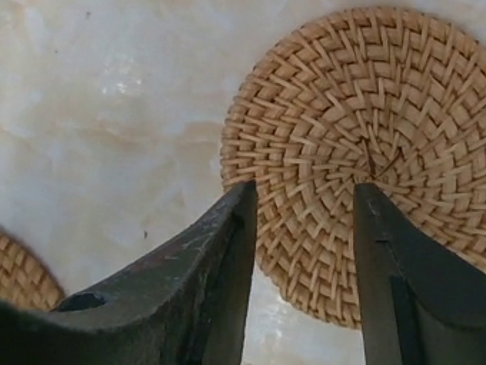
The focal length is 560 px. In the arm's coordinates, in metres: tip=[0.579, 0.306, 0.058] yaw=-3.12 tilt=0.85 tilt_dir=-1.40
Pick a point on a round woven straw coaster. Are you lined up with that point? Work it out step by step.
Round woven straw coaster: at (383, 96)
Spot straight below the gripper: (319, 170)
Gap right in the image ~ 0.020 m
Gap up in the image ~ 0.024 m
Image right, in the arm's axes = (cos(yaw), sin(yaw)) = (cos(-3.12), sin(-3.12)) = (-1.000, -0.022)
Image up, in the arm's axes = (-sin(yaw), cos(yaw)) = (0.022, -1.000)
Move = gap right * image right + gap up * image up = 0.020 * (-1.000, -0.022) + 0.024 * (0.022, -1.000) = (-0.019, -0.024) m
New position = tip + move = (0.579, 0.306) + (-0.019, -0.024) = (0.560, 0.282) m
Distance to move = sqrt((-0.019)**2 + (-0.024)**2) = 0.031 m
Lined up (within 0.02 m)? 0.031 >= 0.02, so no
